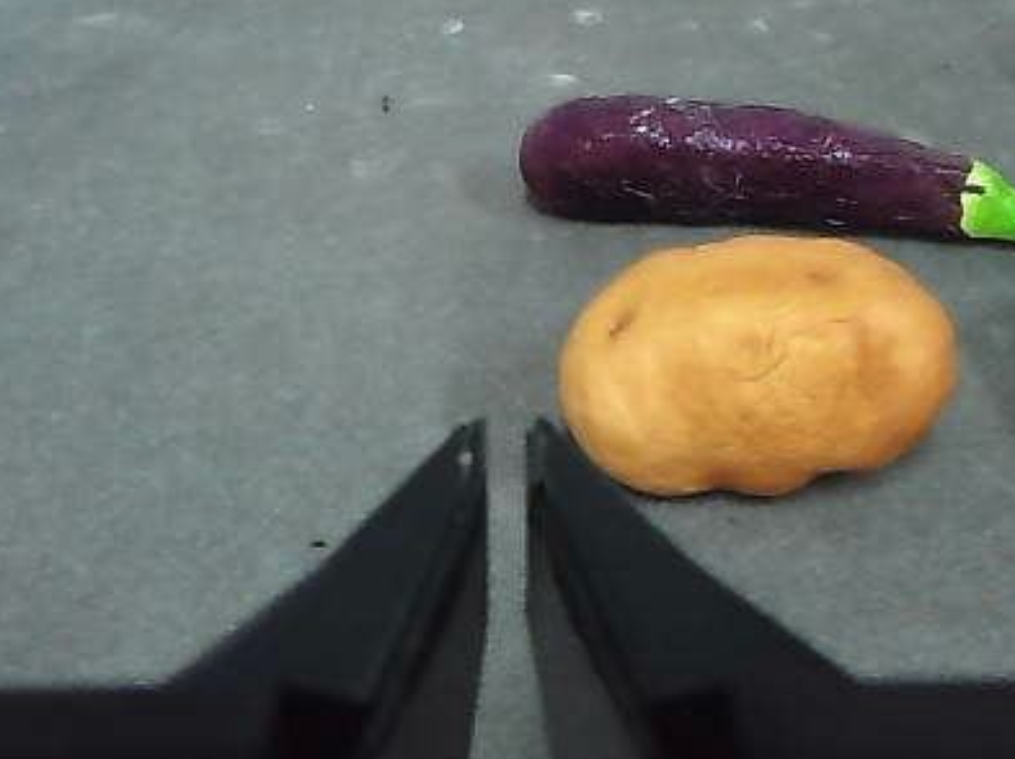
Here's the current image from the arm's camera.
Input: Imagine walking toward the camera from a point far beyond both objects along its line of sight. Which would you reach second, the potato located at 747,362 or the eggplant located at 603,156?
A: the eggplant B: the potato
Output: B: the potato
Input: In a depth map coloured red for near and blue for far, would the potato located at 747,362 be bluer than the eggplant located at 603,156?
A: no B: yes
Output: A: no
